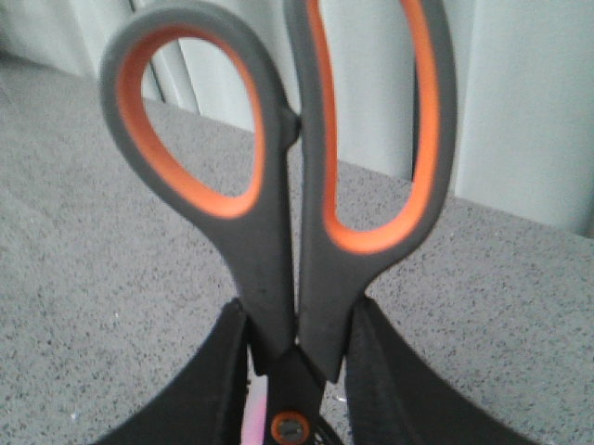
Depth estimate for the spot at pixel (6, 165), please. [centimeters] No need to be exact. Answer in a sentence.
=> The range from the camera to the spot at pixel (6, 165) is 49 centimetres.
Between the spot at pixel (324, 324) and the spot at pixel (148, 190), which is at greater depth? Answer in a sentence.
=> Of the spot at pixel (324, 324) and the spot at pixel (148, 190), the more distant from the viewpoint is the spot at pixel (148, 190).
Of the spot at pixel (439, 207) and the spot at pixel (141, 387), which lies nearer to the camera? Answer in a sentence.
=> The nearer to the camera, of the spot at pixel (439, 207) and the spot at pixel (141, 387), is the spot at pixel (439, 207).
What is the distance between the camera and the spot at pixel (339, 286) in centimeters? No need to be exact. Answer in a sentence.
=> Looking through the camera, the spot at pixel (339, 286) is about 9 centimetres away.
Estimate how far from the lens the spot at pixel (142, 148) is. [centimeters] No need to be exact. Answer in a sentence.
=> Seen from the camera, the spot at pixel (142, 148) lies at a depth of 9 centimetres.
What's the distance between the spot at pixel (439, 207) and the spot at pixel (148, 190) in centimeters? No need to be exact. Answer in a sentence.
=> A string stretched from the spot at pixel (439, 207) to the spot at pixel (148, 190) would measure 38 centimetres.
